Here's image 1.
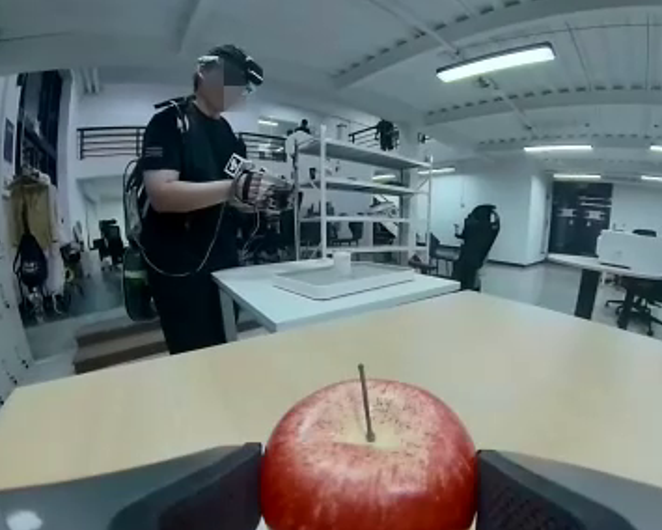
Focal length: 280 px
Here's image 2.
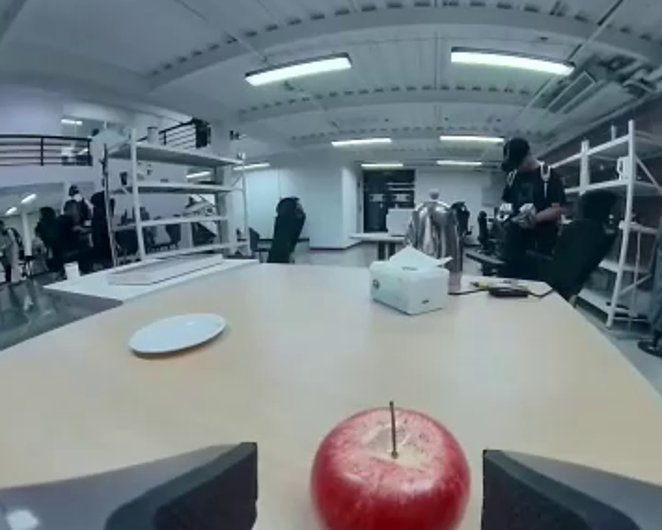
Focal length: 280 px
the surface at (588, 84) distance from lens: 2182 millimeters.
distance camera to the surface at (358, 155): 5157 millimeters.
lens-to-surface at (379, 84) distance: 3748 millimeters.
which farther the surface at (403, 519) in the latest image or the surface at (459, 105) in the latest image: The surface at (459, 105) in the latest image.
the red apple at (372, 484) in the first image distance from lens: 57 millimeters.
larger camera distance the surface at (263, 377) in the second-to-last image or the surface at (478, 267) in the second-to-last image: The surface at (478, 267) in the second-to-last image.
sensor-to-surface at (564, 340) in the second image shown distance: 330 millimeters.
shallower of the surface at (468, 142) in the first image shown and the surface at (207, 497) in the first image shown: The surface at (207, 497) in the first image shown.
